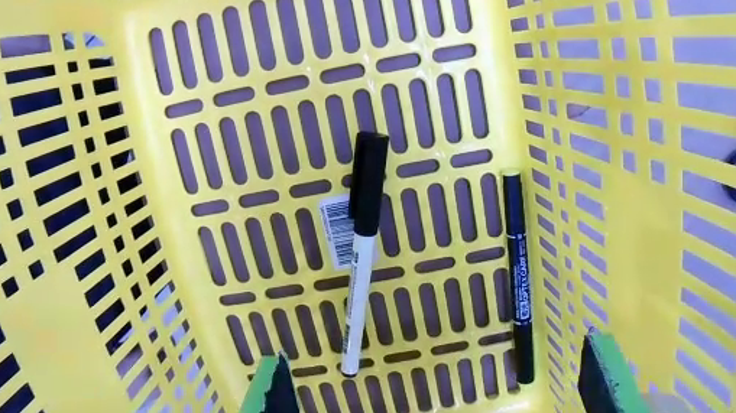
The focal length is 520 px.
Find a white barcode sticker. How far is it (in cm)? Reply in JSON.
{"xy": [334, 208], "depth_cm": 26.4}
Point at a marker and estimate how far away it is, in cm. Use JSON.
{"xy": [372, 146], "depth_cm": 24.4}
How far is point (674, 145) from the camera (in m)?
0.13
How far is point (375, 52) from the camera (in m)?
0.24
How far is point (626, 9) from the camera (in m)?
0.14
